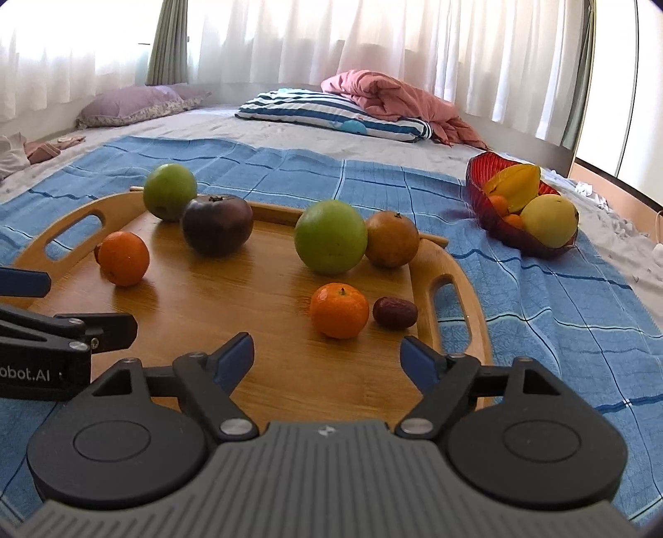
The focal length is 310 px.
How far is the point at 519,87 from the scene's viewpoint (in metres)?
1.210

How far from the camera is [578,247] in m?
0.400

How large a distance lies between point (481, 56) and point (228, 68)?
135.7 centimetres

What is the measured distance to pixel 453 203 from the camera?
1.506 ft

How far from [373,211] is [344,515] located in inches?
15.00

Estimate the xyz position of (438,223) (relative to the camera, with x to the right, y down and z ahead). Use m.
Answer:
(0.146, -0.054, 0.389)

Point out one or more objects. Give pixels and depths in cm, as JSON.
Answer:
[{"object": "pink blanket", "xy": [385, 93], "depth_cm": 94.5}, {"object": "tangerine", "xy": [339, 311], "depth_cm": 18.5}, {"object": "brown-orange fruit", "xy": [392, 244], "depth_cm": 25.4}, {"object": "wooden tray", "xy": [476, 331], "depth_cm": 17.4}, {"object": "dark purple fruit", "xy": [216, 224], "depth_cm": 23.3}, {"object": "red bowl", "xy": [480, 198], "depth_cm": 39.6}]

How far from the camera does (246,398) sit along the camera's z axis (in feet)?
0.497

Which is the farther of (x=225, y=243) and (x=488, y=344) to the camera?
(x=225, y=243)

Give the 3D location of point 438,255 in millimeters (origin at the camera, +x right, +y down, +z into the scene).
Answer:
(98, -8, 263)

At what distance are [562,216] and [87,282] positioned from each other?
1.760 ft

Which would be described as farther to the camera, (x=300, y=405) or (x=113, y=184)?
(x=113, y=184)

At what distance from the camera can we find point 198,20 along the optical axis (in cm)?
121.0

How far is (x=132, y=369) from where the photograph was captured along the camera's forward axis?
7.2cm

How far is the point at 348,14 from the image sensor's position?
1.182 metres

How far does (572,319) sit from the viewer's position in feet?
0.817

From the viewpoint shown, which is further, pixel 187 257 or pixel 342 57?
pixel 342 57

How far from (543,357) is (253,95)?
170.4 centimetres
